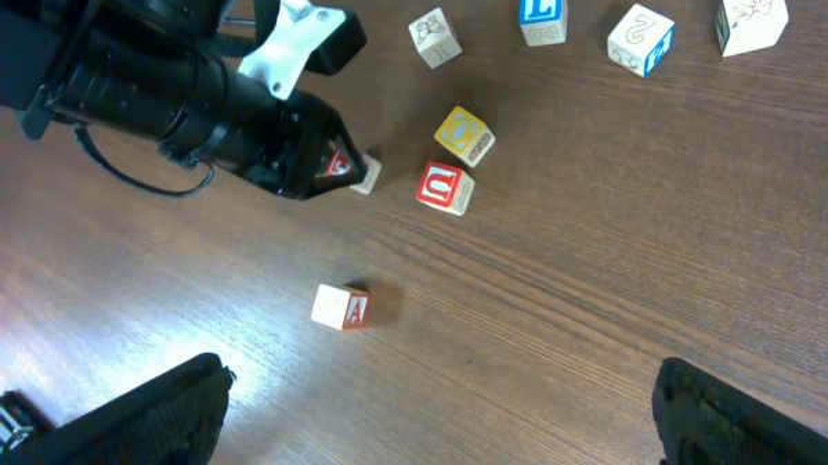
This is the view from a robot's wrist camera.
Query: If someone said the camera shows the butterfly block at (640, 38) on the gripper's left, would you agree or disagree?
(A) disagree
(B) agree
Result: A
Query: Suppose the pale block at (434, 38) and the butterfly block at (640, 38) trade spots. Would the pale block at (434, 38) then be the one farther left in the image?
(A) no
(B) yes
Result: A
